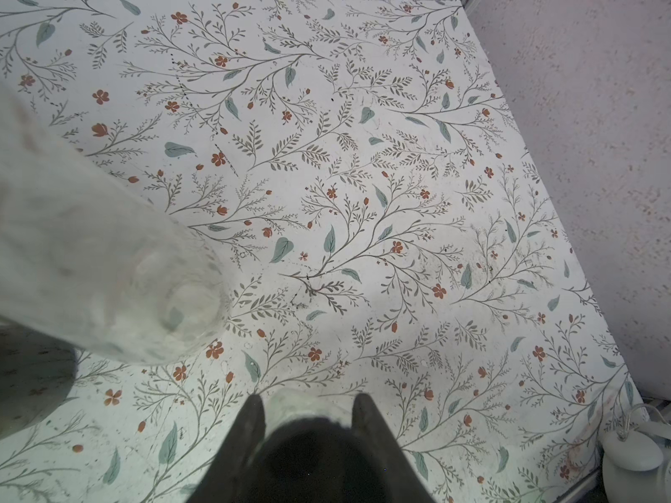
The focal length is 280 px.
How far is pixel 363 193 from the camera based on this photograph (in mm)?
367

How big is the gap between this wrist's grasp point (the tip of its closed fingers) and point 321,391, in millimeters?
218

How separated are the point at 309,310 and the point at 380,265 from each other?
103 mm

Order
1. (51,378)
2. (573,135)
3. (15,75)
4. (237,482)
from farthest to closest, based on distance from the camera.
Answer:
(573,135), (15,75), (51,378), (237,482)

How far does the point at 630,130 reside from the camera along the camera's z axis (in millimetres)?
429

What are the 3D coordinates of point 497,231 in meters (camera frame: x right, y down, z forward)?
(0.230, -0.027, 0.425)

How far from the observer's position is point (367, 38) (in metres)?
0.43

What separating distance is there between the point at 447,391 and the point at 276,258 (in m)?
0.25

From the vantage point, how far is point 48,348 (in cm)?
21.0

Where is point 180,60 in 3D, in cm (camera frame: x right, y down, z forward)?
(-19.0, -22.0, 32.8)

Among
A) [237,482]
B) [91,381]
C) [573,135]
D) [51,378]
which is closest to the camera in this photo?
[237,482]

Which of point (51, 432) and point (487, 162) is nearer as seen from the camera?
point (51, 432)

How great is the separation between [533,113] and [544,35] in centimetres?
10.8

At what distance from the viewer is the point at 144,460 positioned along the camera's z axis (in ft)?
0.77

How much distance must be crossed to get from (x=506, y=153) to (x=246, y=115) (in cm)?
40.3

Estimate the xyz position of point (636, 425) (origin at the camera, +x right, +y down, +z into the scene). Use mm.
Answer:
(399, 217, 414)

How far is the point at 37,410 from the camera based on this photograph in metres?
0.20

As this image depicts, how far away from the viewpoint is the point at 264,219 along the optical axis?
1.038 ft

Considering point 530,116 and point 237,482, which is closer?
point 237,482

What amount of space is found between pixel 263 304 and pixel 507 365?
314 mm

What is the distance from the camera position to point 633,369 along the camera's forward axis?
50.0 cm

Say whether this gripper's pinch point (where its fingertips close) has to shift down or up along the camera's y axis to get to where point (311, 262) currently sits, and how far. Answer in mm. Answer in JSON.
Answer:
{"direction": "up", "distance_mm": 38}

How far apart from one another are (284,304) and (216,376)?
0.302 feet

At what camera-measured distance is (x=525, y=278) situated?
42.0 cm

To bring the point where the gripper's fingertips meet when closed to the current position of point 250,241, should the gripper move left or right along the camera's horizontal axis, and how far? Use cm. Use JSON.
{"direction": "left", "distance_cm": 8.7}

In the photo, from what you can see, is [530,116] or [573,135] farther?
[530,116]

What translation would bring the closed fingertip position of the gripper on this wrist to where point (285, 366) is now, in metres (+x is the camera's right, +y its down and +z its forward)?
(-0.045, 0.062, 0.193)
